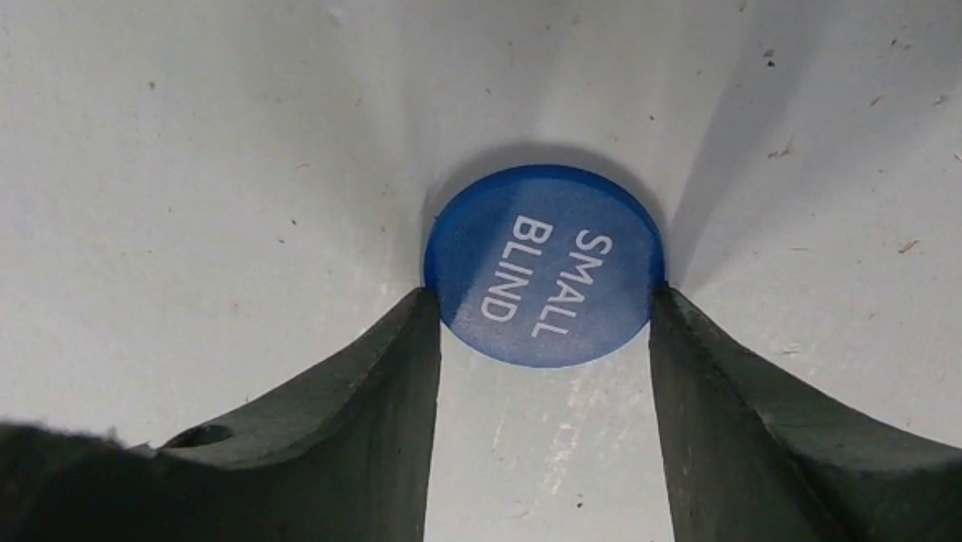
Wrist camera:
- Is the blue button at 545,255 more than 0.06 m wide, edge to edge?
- no
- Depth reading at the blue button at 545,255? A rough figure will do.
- 0.14 m
